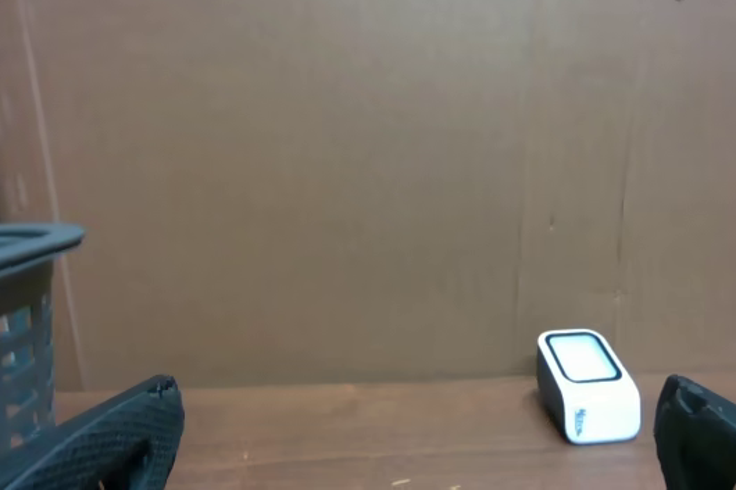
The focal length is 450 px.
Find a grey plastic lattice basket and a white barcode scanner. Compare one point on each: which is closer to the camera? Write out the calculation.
Grey plastic lattice basket: at (11, 249), depth ~ 22.4 cm
White barcode scanner: at (585, 383), depth ~ 51.7 cm
Compare the depths: 22.4 < 51.7
Answer: grey plastic lattice basket
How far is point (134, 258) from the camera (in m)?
0.636
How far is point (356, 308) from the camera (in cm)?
65.4
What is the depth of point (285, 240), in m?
0.634
